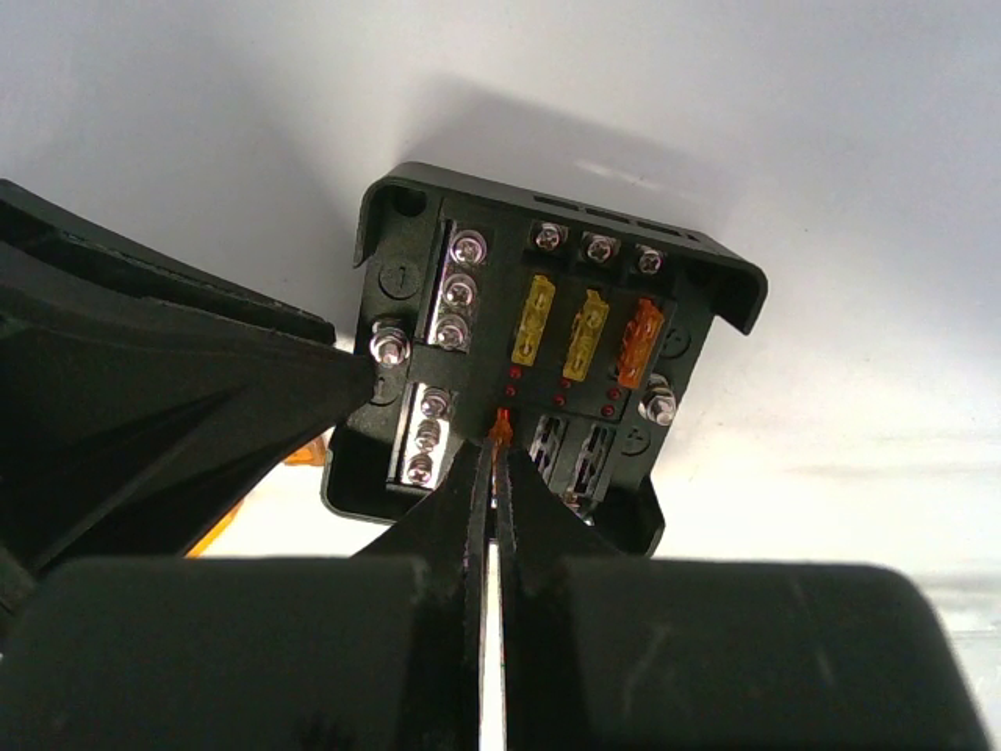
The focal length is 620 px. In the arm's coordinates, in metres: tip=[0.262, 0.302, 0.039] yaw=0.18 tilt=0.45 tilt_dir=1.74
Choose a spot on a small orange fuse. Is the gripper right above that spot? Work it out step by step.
Small orange fuse: pixel (645, 327)
Spot straight below the gripper: (484, 396)
Offset right in the image ≈ 0.036 m
Offset up in the image ≈ 0.032 m
Image right, in the arm's axes = (cos(yaw), sin(yaw)) = (cos(0.18), sin(0.18)) = (0.984, 0.179)
Image up, in the arm's axes = (-sin(yaw), cos(yaw)) = (-0.179, 0.984)
Move = offset right × image right + offset up × image up = 0.036 × (0.984, 0.179) + 0.032 × (-0.179, 0.984) = (0.030, 0.038) m
Target = tip + move = (0.262, 0.302) + (0.030, 0.038) = (0.292, 0.340) m
Distance to move = √(0.030² + 0.038²) = 0.048 m
Lined up (within 0.02 m)? 0.048 ≥ 0.02, so no
